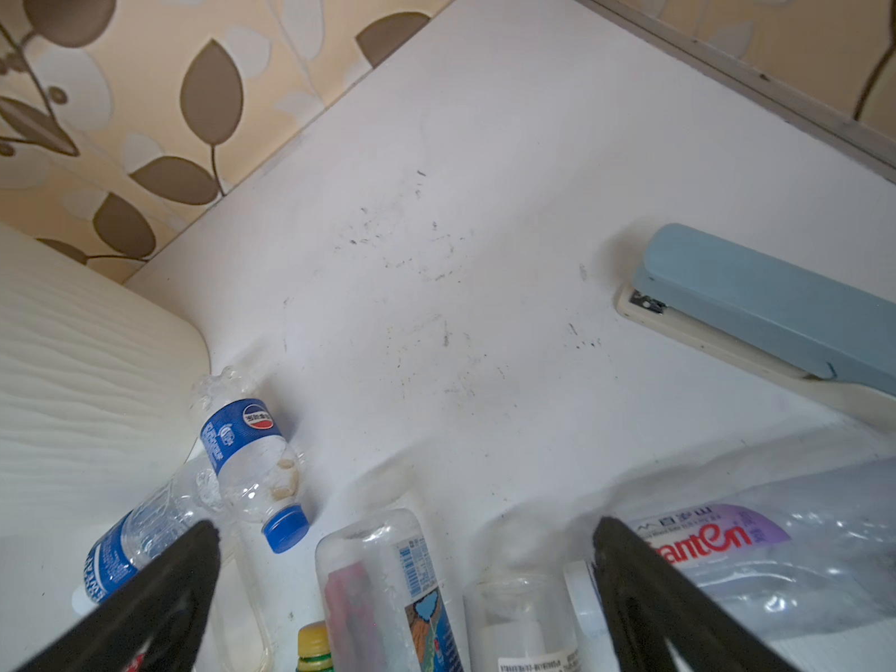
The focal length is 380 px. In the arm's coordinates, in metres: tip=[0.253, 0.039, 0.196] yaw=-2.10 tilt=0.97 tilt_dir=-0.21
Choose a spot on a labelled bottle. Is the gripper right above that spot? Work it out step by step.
Labelled bottle: at (807, 551)
Going straight down, the gripper lands at: (525, 530)
Error right in the picture ≈ 0.125 m
Error up in the picture ≈ -0.006 m
Picture right, in the arm's axes = (cos(yaw), sin(yaw)) = (cos(-2.10), sin(-2.10)) = (-0.505, -0.863)
Picture up, in the arm's axes = (-sin(yaw), cos(yaw)) = (0.863, -0.505)
Move = error right × picture right + error up × picture up = 0.125 × (-0.505, -0.863) + (-0.006) × (0.863, -0.505) = (-0.068, -0.105) m
Target = tip + move = (0.253, 0.039) + (-0.068, -0.105) = (0.185, -0.066) m
Distance to move = √((-0.068)² + (-0.105)²) = 0.125 m
Lined up (within 0.02 m)? 0.125 ≥ 0.02, so no
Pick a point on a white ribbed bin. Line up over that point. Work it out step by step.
White ribbed bin: at (27, 372)
Going straight down, the gripper lands at: (525, 530)
Error right in the picture ≈ -0.298 m
Error up in the picture ≈ 0.090 m
Picture right, in the arm's axes = (cos(yaw), sin(yaw)) = (cos(-2.10), sin(-2.10)) = (-0.505, -0.863)
Picture up, in the arm's axes = (-sin(yaw), cos(yaw)) = (0.863, -0.505)
Move = error right × picture right + error up × picture up = -0.298 × (-0.505, -0.863) + 0.090 × (0.863, -0.505) = (0.228, 0.212) m
Target = tip + move = (0.253, 0.039) + (0.228, 0.212) = (0.481, 0.251) m
Distance to move = √(0.228² + 0.212²) = 0.311 m
Lined up before the move (within 0.02 m)? 0.311 ≥ 0.02, so no
